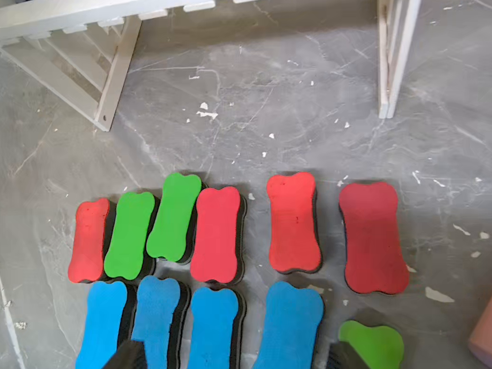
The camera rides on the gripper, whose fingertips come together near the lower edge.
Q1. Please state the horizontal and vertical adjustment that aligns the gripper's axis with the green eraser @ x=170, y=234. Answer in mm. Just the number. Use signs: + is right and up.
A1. -50, -72

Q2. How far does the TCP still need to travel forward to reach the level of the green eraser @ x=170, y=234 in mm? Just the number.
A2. 156

